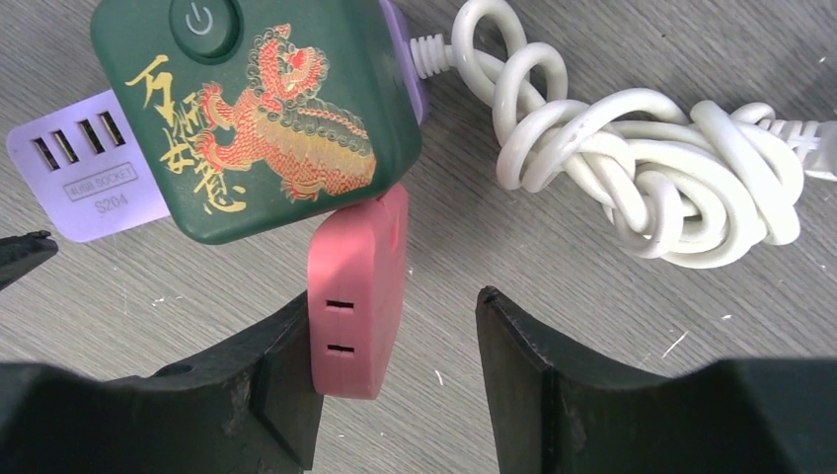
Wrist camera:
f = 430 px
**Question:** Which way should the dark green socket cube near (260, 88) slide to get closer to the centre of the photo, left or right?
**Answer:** Right

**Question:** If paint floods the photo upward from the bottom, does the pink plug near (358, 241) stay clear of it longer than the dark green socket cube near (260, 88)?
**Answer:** No

